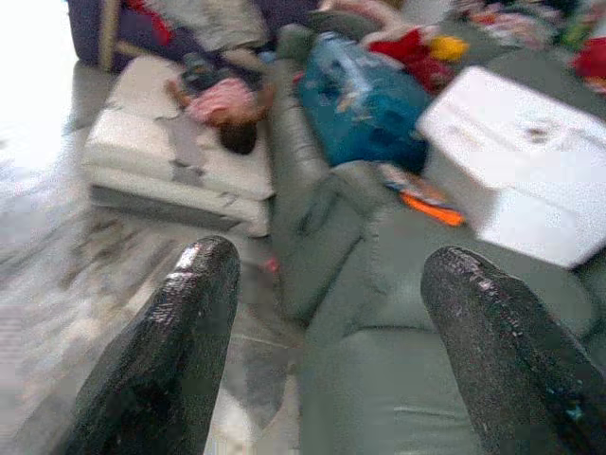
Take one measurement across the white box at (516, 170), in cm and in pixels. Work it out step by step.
True span ≈ 28.9 cm
Endpoints: (486, 241), (548, 98)
Span in the image = √((548 − 486)² + (241 − 98)²) = 156 px
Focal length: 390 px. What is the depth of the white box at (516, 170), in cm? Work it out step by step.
Distance from the camera = focal length × true span ÷ span in the image = 390 × 28.9 ÷ 156 = 72.2 cm
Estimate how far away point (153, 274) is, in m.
1.056
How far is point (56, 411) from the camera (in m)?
0.753
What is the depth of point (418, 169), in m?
1.040
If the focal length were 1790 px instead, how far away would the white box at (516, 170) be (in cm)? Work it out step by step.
Distance from the camera = focal length × true span ÷ span in the image = 1790 × 28.9 ÷ 156 = 331.6 cm
